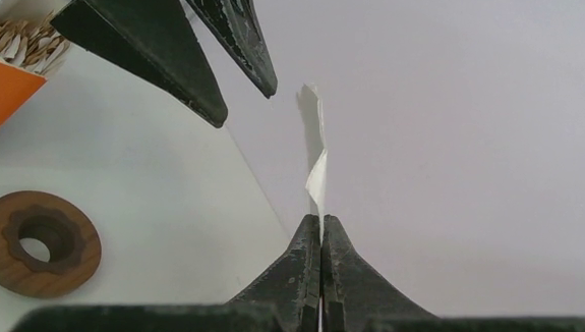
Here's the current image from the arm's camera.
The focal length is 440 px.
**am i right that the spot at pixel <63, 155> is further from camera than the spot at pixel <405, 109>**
no

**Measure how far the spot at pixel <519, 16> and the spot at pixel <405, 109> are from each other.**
20.0 cm

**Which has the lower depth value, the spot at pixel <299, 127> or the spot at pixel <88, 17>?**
the spot at pixel <88, 17>

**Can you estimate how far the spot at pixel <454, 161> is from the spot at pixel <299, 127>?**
26.3 cm

